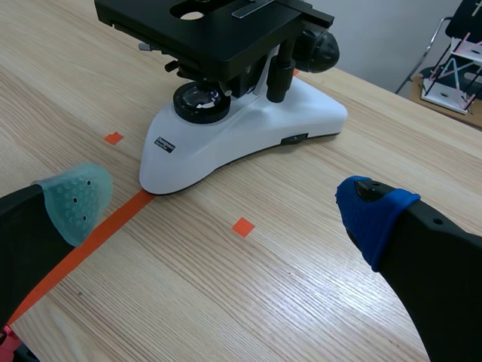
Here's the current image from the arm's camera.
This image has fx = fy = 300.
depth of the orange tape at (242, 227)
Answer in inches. Estimated at 13.1 inches.
